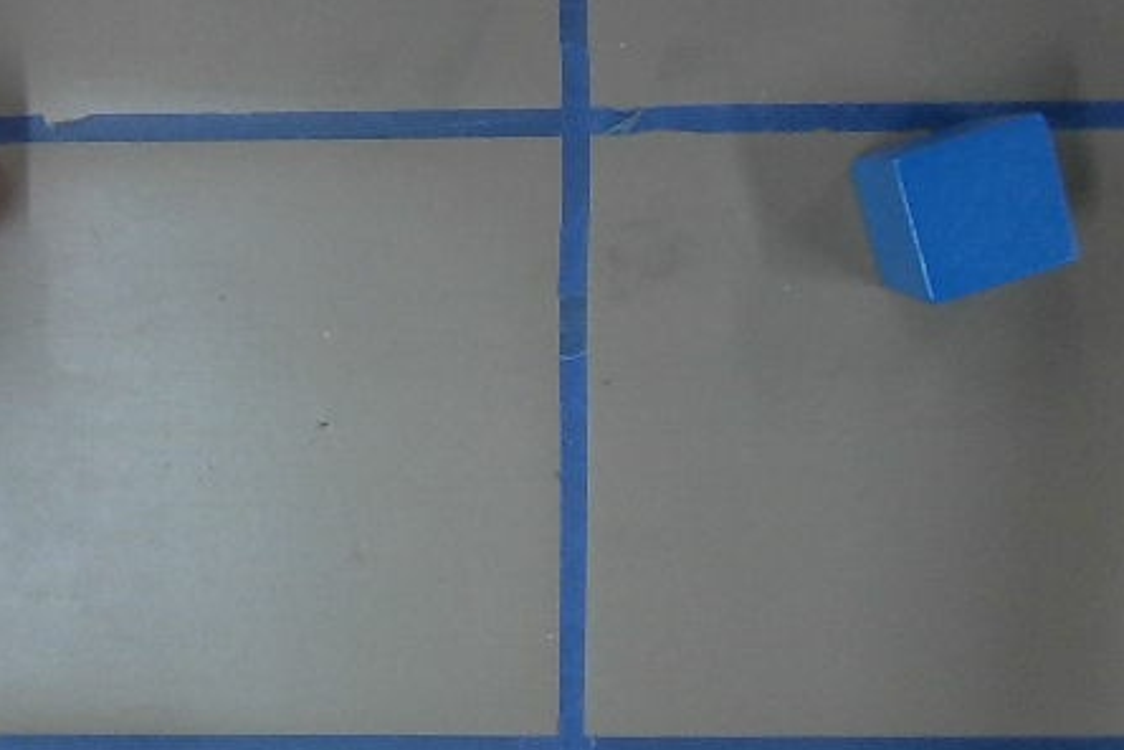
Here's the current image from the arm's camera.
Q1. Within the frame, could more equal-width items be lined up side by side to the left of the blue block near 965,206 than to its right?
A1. yes

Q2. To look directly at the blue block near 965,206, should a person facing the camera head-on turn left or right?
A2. left

